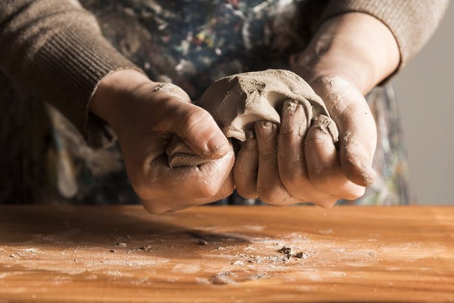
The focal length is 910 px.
the lump of clay at (x=250, y=107) depth estimate: 683mm
